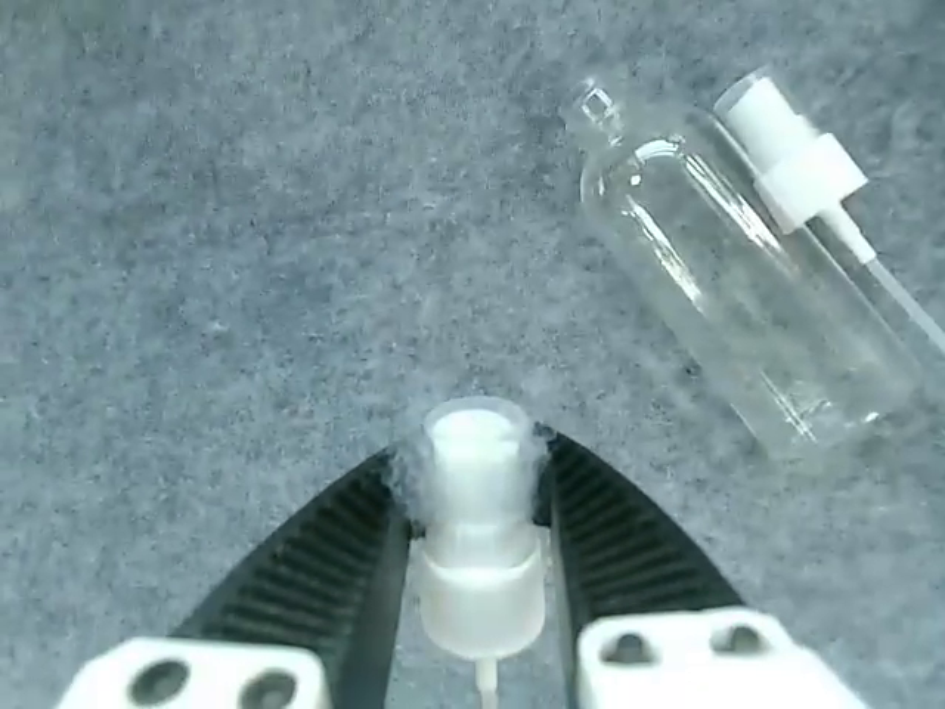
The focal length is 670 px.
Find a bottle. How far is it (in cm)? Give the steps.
Pixel: (786, 338)
Edges: (579, 84), (861, 431)
Span in pixels = sqrt((861 - 579)**2 + (431 - 84)**2) = 447 px
True span ~ 13.0 cm
Depth = focal length * true span / span in pixels = 670 * 13.0 / 447 = 19.5 cm
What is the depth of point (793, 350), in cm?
19.3
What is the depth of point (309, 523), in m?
0.104
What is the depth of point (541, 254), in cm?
20.9
